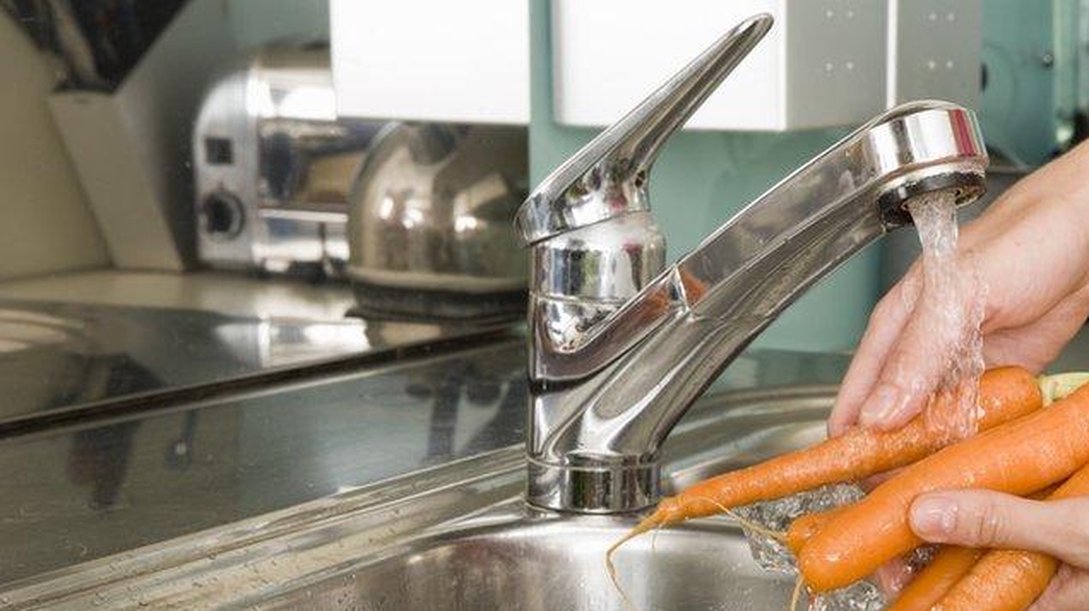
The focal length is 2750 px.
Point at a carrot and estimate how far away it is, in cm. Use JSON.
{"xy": [843, 456], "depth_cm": 122.6}
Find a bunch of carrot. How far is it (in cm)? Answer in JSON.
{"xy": [1041, 462], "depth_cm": 119.7}
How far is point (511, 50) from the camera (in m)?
1.537
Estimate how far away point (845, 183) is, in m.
1.099
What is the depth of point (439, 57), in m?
1.538
